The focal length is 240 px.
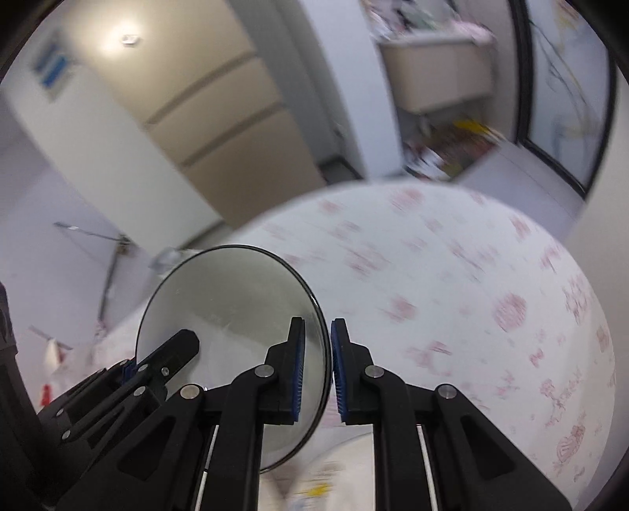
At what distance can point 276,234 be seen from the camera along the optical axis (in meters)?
0.364

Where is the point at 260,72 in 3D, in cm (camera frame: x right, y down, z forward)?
(-19.4, -68.7, 65.6)

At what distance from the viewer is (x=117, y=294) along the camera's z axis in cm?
193.6

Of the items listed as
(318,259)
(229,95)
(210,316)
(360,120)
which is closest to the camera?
(210,316)

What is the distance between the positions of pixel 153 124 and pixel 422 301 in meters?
1.007

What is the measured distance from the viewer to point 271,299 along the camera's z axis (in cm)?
15.2

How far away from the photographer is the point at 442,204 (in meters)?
0.283

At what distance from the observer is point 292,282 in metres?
0.131

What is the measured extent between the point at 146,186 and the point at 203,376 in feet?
5.296

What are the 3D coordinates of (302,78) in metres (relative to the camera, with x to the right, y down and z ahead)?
(-0.066, -1.077, 1.105)

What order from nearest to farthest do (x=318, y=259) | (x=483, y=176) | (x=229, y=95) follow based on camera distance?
(x=318, y=259) < (x=229, y=95) < (x=483, y=176)

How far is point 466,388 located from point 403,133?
1.718 m

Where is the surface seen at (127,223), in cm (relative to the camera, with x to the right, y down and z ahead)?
(-137.1, -28.6, 136.9)

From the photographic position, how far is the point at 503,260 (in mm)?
213

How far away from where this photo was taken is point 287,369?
85mm

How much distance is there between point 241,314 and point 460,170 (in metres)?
1.486

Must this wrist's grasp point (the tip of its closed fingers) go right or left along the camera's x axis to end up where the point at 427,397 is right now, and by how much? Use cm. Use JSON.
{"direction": "right", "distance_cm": 3.9}

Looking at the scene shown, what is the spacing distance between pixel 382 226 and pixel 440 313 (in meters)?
0.135

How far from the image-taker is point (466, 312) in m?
0.206

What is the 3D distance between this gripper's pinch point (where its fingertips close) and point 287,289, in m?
0.029

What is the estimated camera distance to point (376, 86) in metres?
0.856

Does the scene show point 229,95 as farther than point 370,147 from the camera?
No

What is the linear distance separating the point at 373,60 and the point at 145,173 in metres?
1.437

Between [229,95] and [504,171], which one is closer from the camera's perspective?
[229,95]

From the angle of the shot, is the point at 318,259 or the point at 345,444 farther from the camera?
the point at 318,259

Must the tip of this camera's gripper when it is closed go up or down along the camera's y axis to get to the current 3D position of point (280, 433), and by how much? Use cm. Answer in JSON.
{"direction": "down", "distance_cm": 5.0}

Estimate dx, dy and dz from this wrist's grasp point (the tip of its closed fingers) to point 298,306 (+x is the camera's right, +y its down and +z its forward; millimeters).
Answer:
(-10, -12, 7)
